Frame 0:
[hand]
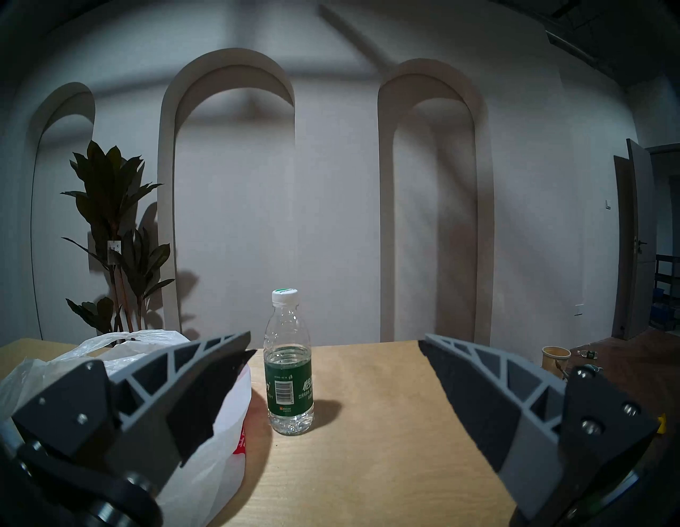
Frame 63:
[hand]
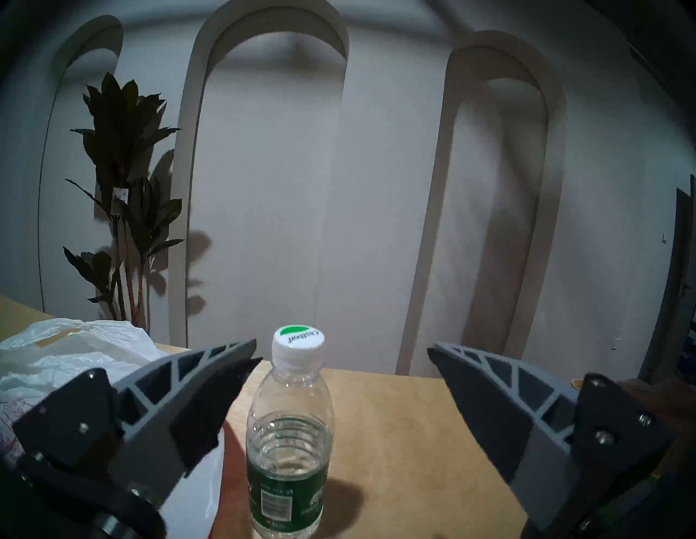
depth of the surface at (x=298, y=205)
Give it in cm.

149 cm

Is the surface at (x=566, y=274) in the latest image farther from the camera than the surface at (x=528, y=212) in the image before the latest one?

nope

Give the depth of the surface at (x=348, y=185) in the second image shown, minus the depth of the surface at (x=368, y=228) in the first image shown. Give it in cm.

-25 cm

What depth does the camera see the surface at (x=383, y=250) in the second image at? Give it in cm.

138 cm

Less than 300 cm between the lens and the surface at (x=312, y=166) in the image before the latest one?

yep

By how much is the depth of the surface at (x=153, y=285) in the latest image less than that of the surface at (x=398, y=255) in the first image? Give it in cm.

47 cm

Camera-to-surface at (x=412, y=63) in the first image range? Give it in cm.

158 cm

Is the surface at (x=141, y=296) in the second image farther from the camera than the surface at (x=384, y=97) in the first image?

nope

